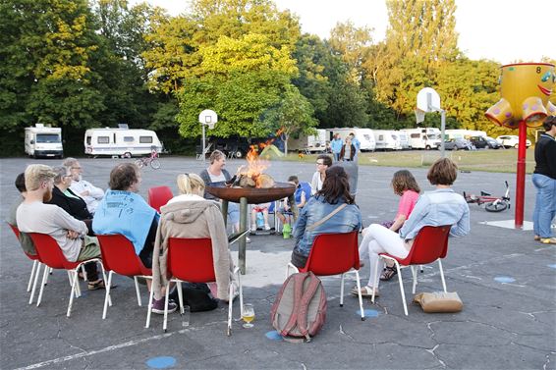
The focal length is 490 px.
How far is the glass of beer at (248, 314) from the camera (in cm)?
445.3
